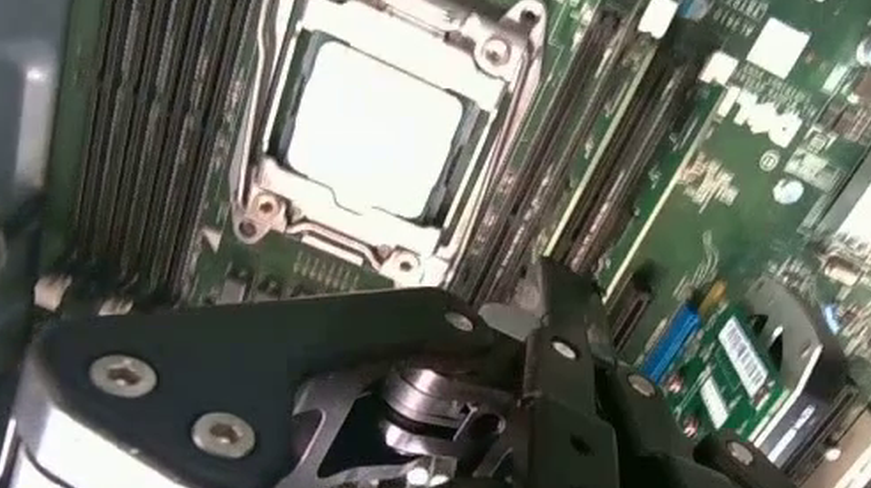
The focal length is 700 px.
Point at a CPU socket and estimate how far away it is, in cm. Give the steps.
Location: (393, 91)
Edges: (259, 72), (504, 162)
Apparent size = √((504 − 259)² + (162 − 72)²) = 261 px
Actual size ≈ 7.5 cm
Depth = focal length × actual size / apparent size = 700 × 7.5 / 261 = 20.1 cm
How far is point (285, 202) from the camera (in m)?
0.22
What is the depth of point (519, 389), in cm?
11.8
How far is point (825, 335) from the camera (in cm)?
17.3
